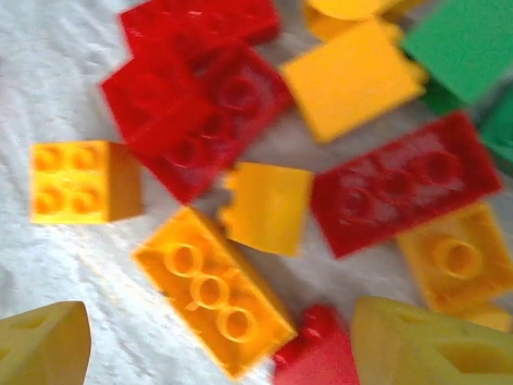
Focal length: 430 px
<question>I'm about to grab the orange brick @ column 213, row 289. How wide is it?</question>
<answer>33 millimetres</answer>
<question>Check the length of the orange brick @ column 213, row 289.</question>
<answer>62 millimetres</answer>
